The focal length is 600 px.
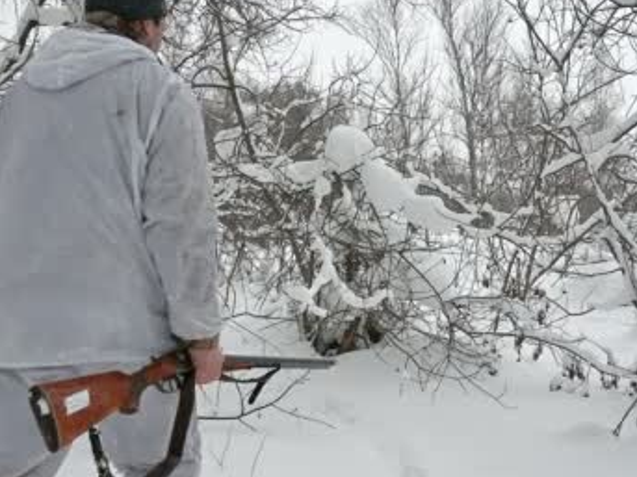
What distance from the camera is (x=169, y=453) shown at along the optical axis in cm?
146

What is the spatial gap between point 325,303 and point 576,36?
2166 mm

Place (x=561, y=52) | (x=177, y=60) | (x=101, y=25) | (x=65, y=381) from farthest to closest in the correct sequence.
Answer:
1. (x=177, y=60)
2. (x=561, y=52)
3. (x=101, y=25)
4. (x=65, y=381)

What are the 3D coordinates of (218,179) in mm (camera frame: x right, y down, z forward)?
(-645, -379, 3849)

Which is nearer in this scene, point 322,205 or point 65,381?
point 65,381

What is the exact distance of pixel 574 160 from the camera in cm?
336

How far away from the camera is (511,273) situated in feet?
13.8

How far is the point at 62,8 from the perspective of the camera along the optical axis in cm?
361

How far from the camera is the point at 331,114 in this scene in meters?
4.68

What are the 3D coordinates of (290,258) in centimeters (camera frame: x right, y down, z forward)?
(-20, 15, 422)

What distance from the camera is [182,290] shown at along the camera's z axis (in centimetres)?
141

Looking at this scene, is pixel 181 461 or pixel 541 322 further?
pixel 541 322

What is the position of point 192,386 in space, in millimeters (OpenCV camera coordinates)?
(-317, 373, 1482)

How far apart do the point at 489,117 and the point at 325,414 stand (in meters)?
2.50

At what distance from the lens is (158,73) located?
4.67ft

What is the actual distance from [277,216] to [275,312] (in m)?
0.89

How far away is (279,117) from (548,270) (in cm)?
223

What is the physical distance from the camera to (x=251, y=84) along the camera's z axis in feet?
14.8

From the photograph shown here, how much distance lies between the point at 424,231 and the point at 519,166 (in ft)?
3.12

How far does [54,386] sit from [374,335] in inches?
127

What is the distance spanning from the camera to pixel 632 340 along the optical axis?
20.1ft

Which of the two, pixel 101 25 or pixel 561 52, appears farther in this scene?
pixel 561 52

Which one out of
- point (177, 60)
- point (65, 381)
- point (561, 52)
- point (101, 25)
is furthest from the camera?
point (177, 60)
